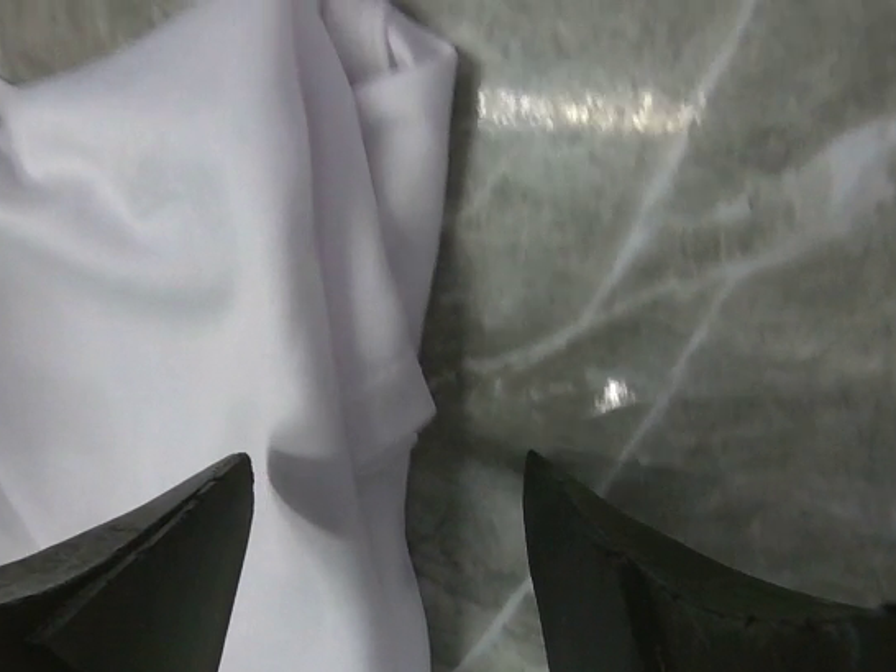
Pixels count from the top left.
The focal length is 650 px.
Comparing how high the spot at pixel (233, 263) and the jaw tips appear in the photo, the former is higher.
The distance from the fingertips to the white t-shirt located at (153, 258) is 8 centimeters.
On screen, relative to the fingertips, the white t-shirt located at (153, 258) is higher.
